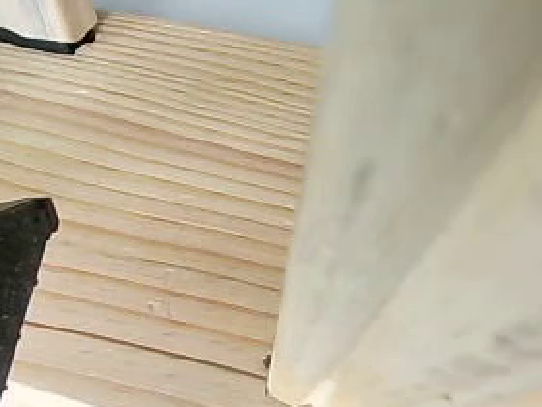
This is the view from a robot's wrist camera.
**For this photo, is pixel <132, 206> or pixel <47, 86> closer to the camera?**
Pixel <132, 206>

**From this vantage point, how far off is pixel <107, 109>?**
Approx. 7.5 inches

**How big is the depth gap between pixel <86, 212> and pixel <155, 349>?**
Approx. 1.1 inches

